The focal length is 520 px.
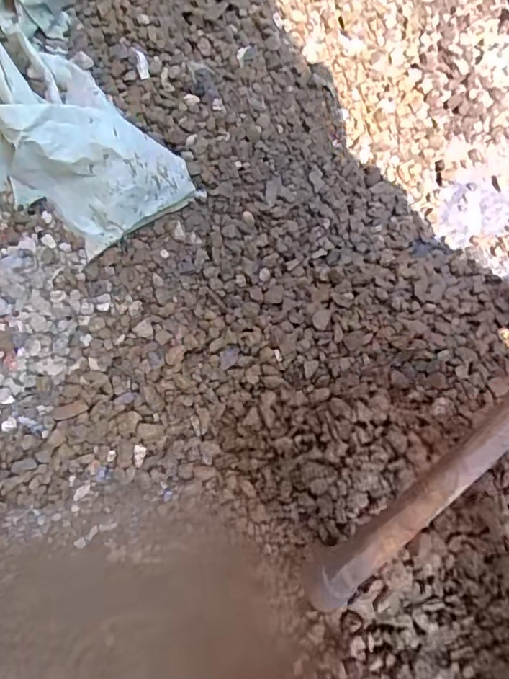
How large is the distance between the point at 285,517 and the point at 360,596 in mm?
214

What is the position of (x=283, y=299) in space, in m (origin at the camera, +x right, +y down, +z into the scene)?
(0.055, -0.080, 1.006)

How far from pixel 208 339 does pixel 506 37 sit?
133.7 cm

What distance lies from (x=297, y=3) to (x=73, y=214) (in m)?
0.694

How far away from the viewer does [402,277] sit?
105.3cm

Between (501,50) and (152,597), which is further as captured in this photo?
(501,50)

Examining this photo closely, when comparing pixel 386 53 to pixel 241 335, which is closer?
pixel 241 335

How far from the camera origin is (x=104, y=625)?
812 mm

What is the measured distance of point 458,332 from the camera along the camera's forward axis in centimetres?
92.3

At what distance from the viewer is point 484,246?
123.1 cm

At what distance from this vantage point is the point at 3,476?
0.819 m

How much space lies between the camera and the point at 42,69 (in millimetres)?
836

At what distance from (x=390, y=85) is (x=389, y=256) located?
438 mm

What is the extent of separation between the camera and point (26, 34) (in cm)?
86.3

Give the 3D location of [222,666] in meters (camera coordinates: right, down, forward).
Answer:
(-0.051, 0.481, 0.811)

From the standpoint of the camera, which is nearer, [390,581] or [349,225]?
[390,581]

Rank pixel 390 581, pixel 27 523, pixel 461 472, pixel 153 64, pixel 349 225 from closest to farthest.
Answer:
pixel 461 472, pixel 390 581, pixel 27 523, pixel 153 64, pixel 349 225

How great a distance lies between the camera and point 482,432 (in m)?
0.539

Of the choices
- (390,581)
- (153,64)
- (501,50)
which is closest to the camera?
(390,581)

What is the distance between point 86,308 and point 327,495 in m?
0.486

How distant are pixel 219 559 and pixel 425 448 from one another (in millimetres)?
366

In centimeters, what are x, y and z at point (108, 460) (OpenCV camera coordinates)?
(-24.9, 20.2, 87.9)

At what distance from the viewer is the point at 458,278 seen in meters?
1.076
